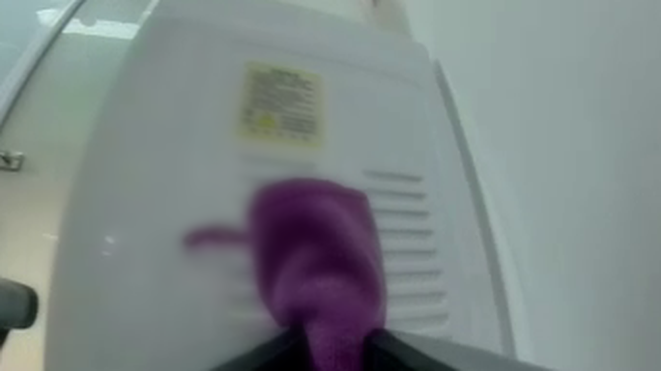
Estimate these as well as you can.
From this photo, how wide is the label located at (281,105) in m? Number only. 0.058
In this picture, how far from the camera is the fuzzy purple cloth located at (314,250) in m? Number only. 0.105
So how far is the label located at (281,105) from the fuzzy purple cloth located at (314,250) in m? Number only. 0.121
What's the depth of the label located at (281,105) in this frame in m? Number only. 0.192
